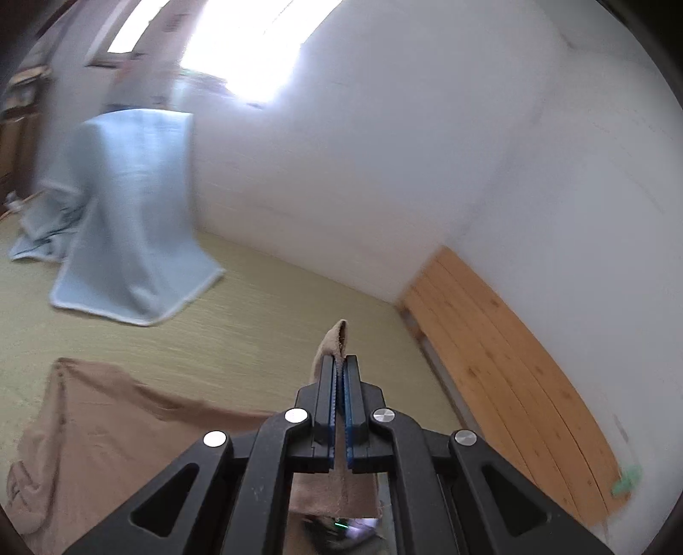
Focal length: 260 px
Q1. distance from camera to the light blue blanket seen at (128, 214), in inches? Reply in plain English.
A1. Seen from the camera, the light blue blanket seen at (128, 214) lies at a depth of 19.1 inches.

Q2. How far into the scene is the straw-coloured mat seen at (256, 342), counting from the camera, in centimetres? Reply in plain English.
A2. The straw-coloured mat seen at (256, 342) sits 71.2 centimetres from the camera.

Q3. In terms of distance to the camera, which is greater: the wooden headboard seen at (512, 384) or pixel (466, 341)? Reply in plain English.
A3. Ranking the wooden headboard seen at (512, 384) and pixel (466, 341) by depth, the farther comes out as pixel (466, 341).

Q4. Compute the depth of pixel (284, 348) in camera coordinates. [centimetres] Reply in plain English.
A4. Pixel (284, 348) lies at roughly 75.7 centimetres from the camera.

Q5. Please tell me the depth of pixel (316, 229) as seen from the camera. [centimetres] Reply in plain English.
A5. From the lens, pixel (316, 229) is about 111.1 centimetres away.

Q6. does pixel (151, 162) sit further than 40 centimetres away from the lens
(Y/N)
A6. Y

